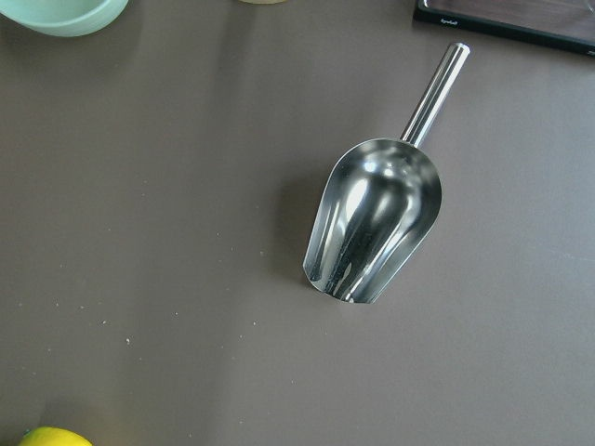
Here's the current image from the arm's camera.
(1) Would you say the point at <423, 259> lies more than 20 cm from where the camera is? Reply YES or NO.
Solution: YES
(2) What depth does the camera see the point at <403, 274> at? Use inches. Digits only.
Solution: 15.5
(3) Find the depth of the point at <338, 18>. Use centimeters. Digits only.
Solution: 41.6
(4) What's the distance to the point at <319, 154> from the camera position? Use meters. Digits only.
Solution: 0.403
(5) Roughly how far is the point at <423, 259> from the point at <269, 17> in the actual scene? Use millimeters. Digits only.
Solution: 274
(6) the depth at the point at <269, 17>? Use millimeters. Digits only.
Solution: 414
